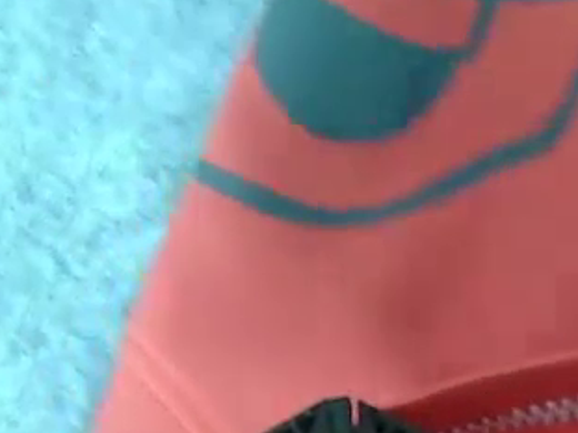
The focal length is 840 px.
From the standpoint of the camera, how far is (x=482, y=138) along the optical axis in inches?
5.70

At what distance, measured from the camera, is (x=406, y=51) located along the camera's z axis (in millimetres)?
150

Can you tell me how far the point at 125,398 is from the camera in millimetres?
154

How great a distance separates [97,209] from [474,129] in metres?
0.084

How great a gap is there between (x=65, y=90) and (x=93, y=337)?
0.173 feet

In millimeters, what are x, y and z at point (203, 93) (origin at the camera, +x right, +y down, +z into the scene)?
(-17, -24, 174)

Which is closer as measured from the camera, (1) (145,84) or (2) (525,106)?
(2) (525,106)

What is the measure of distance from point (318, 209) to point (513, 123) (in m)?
0.037

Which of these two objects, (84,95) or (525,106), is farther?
(84,95)

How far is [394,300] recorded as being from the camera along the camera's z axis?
0.143 meters

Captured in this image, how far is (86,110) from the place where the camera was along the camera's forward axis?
185 millimetres

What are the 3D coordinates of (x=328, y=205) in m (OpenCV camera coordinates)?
(0.007, -0.002, 0.149)

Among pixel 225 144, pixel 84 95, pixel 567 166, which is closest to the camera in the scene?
pixel 567 166

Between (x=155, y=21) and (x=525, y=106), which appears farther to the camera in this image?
(x=155, y=21)

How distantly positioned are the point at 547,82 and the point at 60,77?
102mm

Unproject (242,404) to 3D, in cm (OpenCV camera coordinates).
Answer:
(-0.8, 3.3, 14.8)

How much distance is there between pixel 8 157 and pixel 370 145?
0.086 meters

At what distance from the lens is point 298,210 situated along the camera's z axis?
0.492ft

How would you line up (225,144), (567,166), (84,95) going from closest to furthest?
1. (567,166)
2. (225,144)
3. (84,95)

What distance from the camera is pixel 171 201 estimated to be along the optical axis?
0.179m

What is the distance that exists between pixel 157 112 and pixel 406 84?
0.055m

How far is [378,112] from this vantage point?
152 millimetres

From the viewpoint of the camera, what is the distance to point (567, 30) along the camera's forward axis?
0.142 meters
